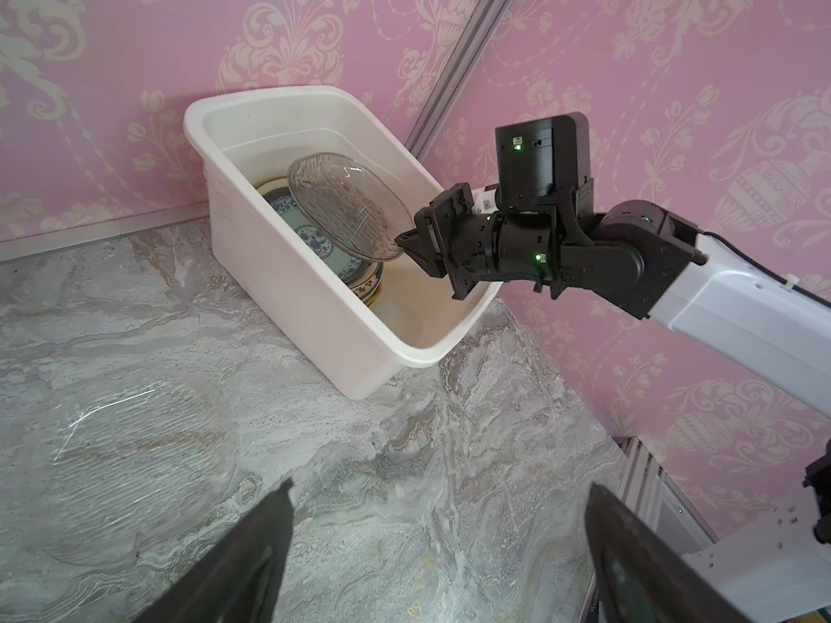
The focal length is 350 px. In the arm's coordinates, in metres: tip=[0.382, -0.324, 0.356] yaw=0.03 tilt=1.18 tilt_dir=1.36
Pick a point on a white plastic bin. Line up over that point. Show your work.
White plastic bin: at (251, 131)
Going straight down, the gripper lands at: (257, 567)
Offset right in the image ≈ -0.131 m
Offset up in the image ≈ 0.369 m
Image right, in the arm's axes = (cos(yaw), sin(yaw)) = (cos(0.03), sin(0.03)) = (1.000, 0.030)
Image up, in the arm's axes = (-sin(yaw), cos(yaw)) = (-0.030, 1.000)
Move = offset right × image right + offset up × image up = -0.131 × (1.000, 0.030) + 0.369 × (-0.030, 1.000) = (-0.142, 0.365) m
Target = tip + move = (0.382, -0.324) + (-0.142, 0.365) = (0.240, 0.041) m
Length of the move = √((-0.142)² + 0.365²) = 0.392 m
Lined up before moving (within 0.02 m)? 0.392 ≥ 0.02, so no
